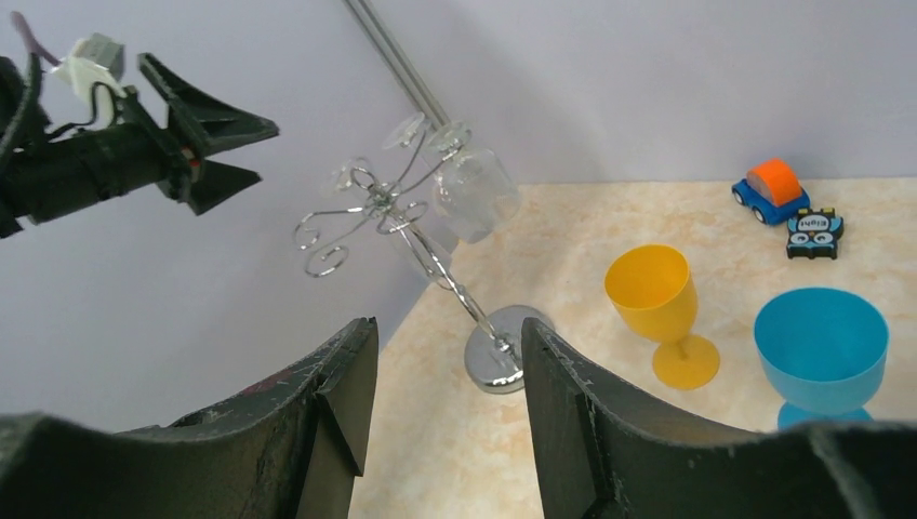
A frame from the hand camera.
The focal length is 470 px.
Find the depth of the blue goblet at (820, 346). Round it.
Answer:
That's 39 cm.
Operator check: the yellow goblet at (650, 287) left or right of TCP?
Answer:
Right, judging by the image.
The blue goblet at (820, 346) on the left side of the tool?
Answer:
no
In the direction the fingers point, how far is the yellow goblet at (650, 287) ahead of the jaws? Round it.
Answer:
Approx. 22 cm.
